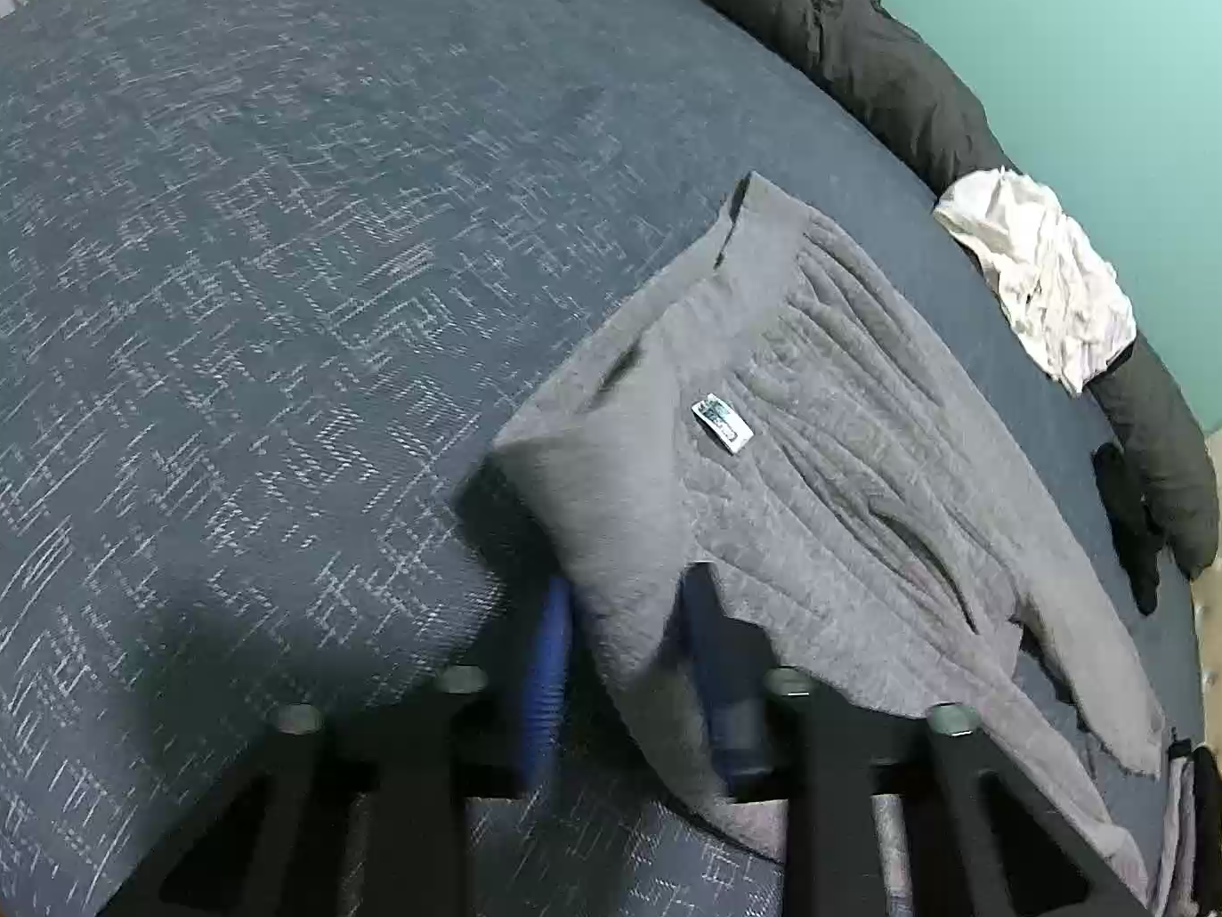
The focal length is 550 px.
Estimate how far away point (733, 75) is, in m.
0.505
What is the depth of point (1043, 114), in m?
0.780
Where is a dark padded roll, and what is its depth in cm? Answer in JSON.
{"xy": [870, 28], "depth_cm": 60.0}
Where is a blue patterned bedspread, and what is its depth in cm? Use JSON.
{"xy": [220, 223], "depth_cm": 13.7}
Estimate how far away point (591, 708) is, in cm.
14.0
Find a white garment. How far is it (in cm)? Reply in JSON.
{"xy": [1047, 277], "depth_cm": 65.8}
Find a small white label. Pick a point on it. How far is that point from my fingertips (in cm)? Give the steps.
Where the fingertips would meet: pixel (622, 571), depth ~ 13.1 cm
Small white label: pixel (724, 424), depth ~ 20.5 cm
Forward = object depth - fingertip depth = 20.5 - 13.1 = 7.4 cm
Right of the fingertips ~ 3.8 cm
Down from the fingertips ~ -3.6 cm
Distance = sqrt(forward**2 + right**2 + down**2) = sqrt(7.4**2 + 3.8**2 + (-3.6)**2) = 9.1 cm
